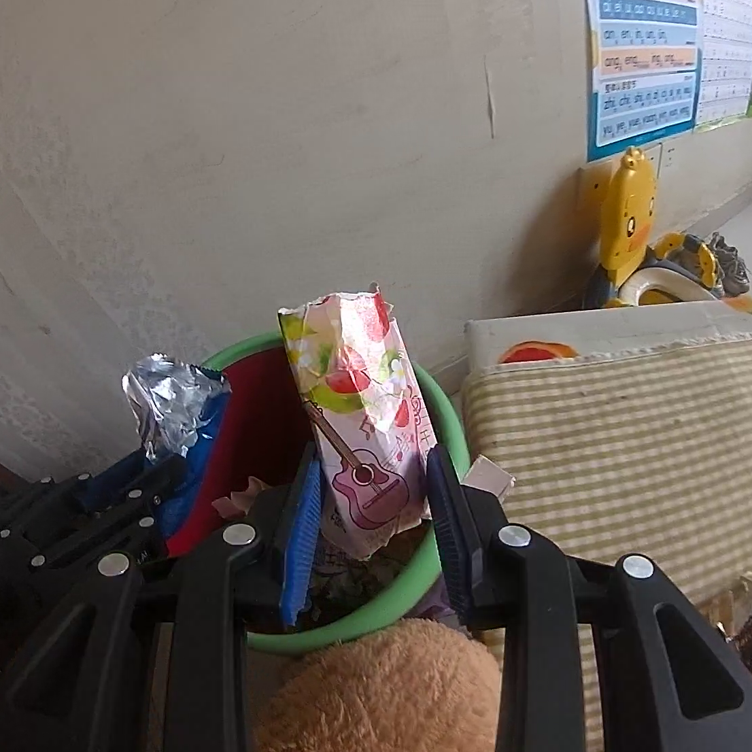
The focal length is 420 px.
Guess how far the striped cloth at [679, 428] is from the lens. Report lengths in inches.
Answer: 9.7in.
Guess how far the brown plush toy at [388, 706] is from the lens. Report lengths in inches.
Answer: 5.4in.
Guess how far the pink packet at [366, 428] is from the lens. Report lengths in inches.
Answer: 4.4in.
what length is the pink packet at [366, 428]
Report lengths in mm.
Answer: 76mm.
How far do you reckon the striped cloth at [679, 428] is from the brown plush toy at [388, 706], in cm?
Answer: 26.5cm.
